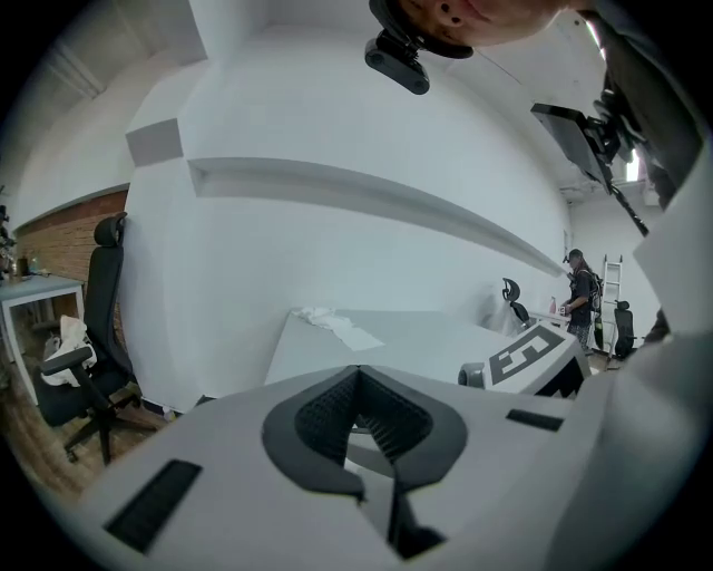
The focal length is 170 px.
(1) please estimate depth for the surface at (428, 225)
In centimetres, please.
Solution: Approximately 109.3 centimetres.
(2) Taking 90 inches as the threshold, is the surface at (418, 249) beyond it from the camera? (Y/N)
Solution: N.
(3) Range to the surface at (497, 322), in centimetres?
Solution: Approximately 112.9 centimetres.
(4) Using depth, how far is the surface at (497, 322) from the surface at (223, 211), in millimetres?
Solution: Approximately 2062 millimetres.
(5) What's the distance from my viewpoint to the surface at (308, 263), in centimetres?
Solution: Approximately 90.7 centimetres.
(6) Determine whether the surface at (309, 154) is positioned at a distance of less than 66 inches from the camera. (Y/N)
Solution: Y.
